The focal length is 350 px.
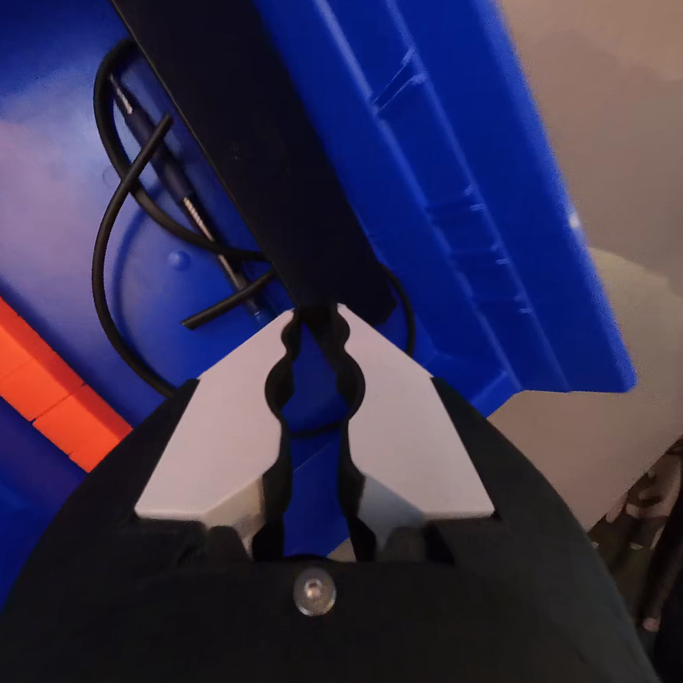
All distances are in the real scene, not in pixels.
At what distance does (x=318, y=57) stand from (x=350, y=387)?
0.135 m

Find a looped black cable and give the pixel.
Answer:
(106,222)

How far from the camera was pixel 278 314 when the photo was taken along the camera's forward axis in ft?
0.621

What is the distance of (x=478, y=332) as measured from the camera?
18.1cm

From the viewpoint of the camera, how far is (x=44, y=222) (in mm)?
147

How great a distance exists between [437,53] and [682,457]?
45.6cm

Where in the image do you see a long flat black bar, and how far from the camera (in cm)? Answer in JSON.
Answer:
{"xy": [224, 109], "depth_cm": 12.2}

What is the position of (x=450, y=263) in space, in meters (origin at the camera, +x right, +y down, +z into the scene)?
(0.048, -0.035, 0.164)

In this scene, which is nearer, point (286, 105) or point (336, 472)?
point (286, 105)

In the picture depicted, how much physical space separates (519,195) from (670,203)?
245mm

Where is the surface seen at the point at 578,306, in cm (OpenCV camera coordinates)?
(8.2, -1.2, 13.1)

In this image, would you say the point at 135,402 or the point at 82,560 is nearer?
the point at 82,560

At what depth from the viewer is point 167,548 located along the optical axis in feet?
0.181

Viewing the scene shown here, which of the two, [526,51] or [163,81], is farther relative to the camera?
[526,51]

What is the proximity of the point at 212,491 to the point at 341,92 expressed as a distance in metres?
0.156

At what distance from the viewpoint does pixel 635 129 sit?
0.837ft

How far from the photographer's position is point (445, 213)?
0.148m

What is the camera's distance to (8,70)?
0.135 meters

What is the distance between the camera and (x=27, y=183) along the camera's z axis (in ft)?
0.467

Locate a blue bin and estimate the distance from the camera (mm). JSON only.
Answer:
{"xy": [419, 155], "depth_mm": 139}
